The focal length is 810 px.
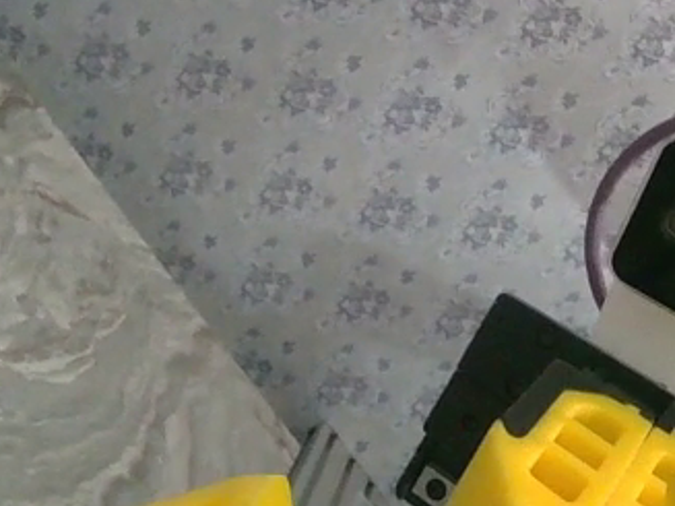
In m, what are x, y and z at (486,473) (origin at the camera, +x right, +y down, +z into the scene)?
(0.027, 0.041, 0.148)

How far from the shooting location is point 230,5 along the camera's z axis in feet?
2.16

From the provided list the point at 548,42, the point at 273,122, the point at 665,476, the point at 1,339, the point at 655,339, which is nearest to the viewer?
the point at 665,476

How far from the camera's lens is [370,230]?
69.4cm

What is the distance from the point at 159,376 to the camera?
2.003 ft

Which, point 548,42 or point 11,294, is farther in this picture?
point 548,42

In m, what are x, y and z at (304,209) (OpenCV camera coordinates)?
(-0.026, -0.037, 0.702)

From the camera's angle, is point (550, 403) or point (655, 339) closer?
point (550, 403)

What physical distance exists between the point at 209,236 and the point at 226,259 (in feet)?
0.08

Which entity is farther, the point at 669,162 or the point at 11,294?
the point at 11,294

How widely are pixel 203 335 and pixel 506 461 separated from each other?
54.8 cm

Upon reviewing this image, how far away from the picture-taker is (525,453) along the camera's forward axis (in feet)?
0.49

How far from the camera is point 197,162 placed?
710 mm

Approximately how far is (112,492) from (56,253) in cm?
16.8

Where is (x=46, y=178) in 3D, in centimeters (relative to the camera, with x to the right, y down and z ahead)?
(-20.6, -5.4, 61.7)

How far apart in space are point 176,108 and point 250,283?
16.3 cm

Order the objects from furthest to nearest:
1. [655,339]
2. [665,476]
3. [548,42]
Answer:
[548,42] > [655,339] > [665,476]

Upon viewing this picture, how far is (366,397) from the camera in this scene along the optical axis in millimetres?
749

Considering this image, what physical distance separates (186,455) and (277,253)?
0.20m

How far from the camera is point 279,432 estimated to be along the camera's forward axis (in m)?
0.69

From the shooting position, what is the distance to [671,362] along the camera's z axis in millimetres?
194

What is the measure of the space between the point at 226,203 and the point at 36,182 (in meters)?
0.16

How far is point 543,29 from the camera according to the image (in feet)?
1.99
